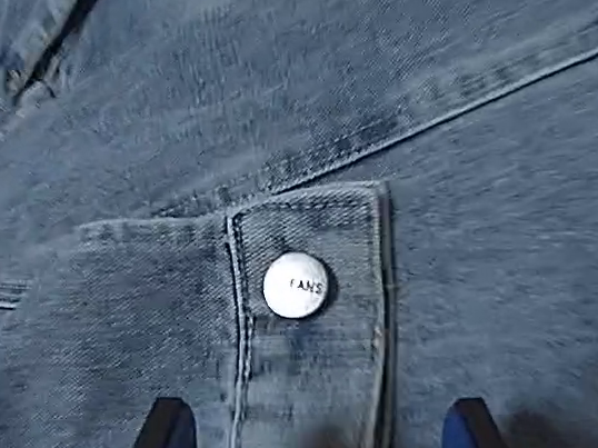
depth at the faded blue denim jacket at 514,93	16.7 cm.
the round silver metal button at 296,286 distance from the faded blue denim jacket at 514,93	7.5 cm.
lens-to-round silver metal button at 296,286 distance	17.4 cm.
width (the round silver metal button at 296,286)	1.8 cm.
